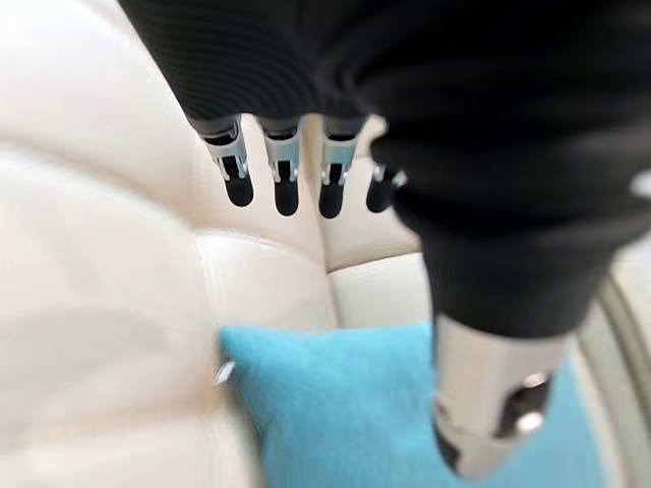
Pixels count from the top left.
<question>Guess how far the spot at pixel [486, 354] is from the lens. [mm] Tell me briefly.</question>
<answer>The depth of the spot at pixel [486, 354] is 65 mm.</answer>
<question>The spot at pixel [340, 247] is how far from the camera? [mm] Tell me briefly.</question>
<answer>From the viewpoint of this photo, the spot at pixel [340, 247] is 569 mm away.</answer>
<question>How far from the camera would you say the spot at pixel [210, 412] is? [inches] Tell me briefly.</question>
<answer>The distance between the lens and the spot at pixel [210, 412] is 9.7 in.</answer>
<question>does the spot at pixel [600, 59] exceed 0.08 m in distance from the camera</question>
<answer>No.</answer>
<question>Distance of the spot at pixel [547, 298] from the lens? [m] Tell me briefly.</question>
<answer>From the viewpoint of this photo, the spot at pixel [547, 298] is 0.058 m away.</answer>
